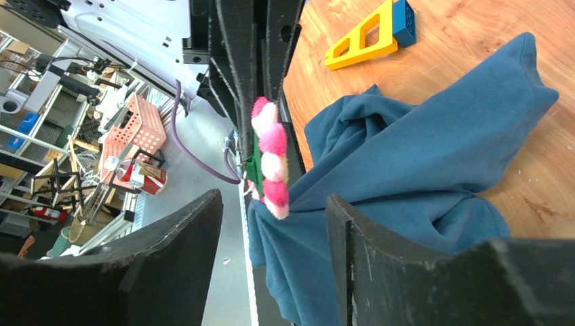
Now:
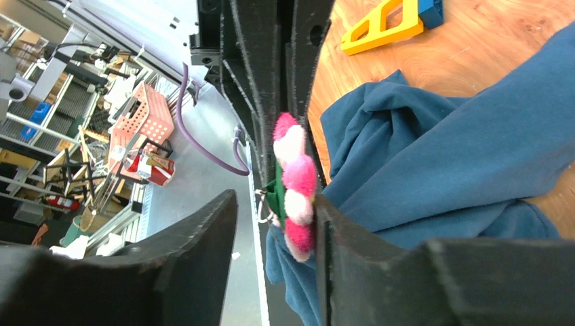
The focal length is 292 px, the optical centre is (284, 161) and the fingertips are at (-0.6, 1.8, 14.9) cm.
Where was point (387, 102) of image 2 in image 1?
[360, 111]
